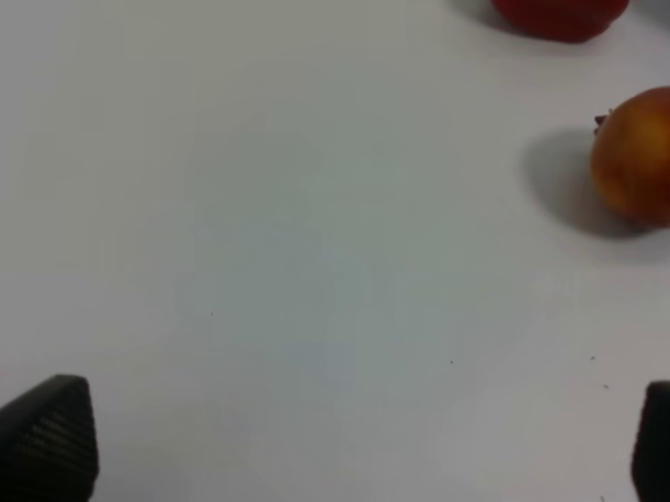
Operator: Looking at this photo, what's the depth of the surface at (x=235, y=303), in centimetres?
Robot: Roughly 37.9 centimetres.
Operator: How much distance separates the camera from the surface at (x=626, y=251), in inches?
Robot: Roughly 15.7 inches.
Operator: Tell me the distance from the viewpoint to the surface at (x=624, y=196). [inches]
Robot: Roughly 15.1 inches.
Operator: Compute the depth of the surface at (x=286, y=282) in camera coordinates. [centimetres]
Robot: Roughly 38.7 centimetres.
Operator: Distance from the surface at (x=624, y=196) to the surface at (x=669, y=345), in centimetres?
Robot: Roughly 8.6 centimetres.
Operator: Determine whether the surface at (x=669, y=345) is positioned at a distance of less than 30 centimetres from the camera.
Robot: No.
